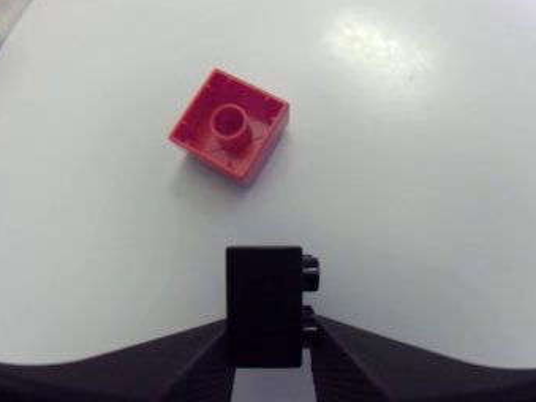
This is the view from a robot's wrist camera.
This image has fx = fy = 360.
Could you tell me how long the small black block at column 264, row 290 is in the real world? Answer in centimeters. 3.3 cm end to end.
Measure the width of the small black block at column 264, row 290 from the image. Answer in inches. It's about 0.8 in across.
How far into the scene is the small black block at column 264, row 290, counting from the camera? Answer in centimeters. Maybe 9.5 cm.
